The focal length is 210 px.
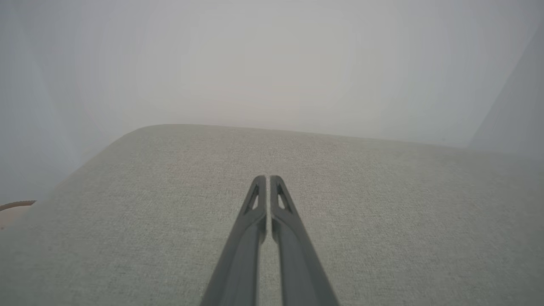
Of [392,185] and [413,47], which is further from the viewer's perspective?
[413,47]

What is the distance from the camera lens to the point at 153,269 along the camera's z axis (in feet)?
0.628

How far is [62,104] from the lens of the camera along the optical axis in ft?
2.060

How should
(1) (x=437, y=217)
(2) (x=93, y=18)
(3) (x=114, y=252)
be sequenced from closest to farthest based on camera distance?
(3) (x=114, y=252) < (1) (x=437, y=217) < (2) (x=93, y=18)

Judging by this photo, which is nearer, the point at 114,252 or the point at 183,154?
the point at 114,252

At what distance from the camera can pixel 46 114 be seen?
24.74 inches

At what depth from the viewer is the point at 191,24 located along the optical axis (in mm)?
520

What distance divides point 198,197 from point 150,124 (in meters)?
0.493

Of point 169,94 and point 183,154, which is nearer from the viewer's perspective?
point 183,154

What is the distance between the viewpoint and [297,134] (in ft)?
1.512

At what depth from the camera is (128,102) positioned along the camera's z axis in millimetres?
619

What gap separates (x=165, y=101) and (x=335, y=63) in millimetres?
497

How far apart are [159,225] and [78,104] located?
25.69 inches

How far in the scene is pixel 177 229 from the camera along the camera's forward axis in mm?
227

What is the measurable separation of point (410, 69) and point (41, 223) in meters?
0.811

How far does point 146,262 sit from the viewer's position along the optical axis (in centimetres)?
19.6

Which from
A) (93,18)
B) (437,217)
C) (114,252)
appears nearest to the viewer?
(114,252)

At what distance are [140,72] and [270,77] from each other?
36.2cm

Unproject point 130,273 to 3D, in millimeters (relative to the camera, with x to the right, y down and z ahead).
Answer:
(-129, 118, 187)

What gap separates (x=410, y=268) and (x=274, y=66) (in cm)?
51.6

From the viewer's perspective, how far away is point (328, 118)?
2.112 feet

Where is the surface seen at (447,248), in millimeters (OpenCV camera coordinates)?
(195, 114, 222)

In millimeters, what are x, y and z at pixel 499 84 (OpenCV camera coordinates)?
(705, -189, 609)
